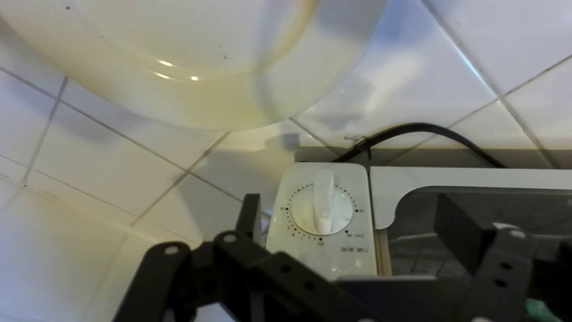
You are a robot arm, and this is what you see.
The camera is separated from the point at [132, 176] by 31 centimetres.
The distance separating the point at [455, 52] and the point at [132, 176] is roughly 29 centimetres.
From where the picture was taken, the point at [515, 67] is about 20 centimetres away.
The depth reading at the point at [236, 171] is 29 centimetres.
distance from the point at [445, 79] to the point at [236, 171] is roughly 18 centimetres
